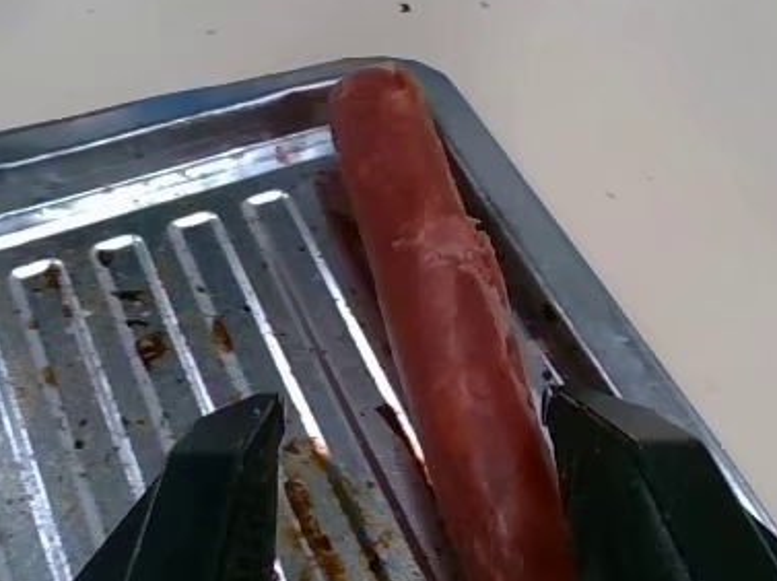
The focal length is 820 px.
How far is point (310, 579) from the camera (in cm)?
11.5
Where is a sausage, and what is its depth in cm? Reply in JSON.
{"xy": [450, 351], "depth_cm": 11.2}
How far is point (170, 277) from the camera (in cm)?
13.8
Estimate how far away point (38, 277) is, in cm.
13.4
